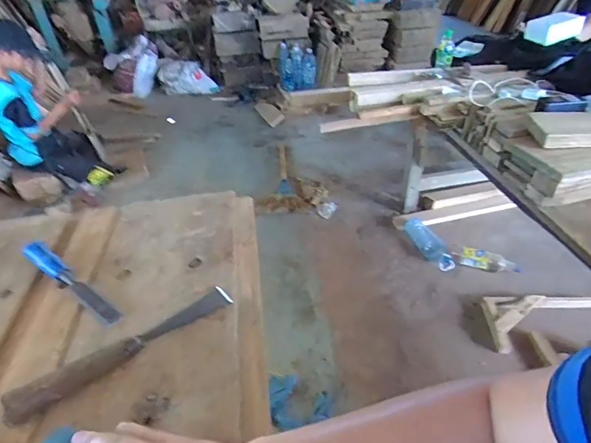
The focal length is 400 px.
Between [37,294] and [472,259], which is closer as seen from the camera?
[37,294]

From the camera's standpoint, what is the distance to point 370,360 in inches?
56.24

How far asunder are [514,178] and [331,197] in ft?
4.236

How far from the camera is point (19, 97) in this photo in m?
2.143

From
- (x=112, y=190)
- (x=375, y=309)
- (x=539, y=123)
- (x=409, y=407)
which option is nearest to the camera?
(x=409, y=407)

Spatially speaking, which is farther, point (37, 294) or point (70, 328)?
point (37, 294)

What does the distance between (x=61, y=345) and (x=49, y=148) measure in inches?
86.47

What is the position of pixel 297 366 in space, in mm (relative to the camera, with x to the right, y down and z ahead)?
(11, 503, 1390)

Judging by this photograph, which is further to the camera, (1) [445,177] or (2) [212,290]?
(1) [445,177]

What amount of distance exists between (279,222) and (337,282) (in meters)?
0.465

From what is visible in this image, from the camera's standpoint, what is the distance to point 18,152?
2.336 meters

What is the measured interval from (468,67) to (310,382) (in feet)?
4.627

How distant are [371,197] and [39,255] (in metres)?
1.840

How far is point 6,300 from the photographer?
1.933ft

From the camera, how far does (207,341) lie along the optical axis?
500 mm

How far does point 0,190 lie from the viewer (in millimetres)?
2465

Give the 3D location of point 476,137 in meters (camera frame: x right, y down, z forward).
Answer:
(0.599, -0.277, 1.266)

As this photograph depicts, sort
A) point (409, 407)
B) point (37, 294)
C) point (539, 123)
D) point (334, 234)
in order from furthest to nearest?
point (334, 234)
point (539, 123)
point (37, 294)
point (409, 407)

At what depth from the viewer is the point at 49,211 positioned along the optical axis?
2.094 m

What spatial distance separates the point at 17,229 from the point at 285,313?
1.025 metres

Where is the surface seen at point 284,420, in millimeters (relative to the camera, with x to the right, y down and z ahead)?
(-29, 600, 1211)

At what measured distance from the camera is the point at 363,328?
5.087 feet

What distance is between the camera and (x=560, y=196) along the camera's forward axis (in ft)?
3.149
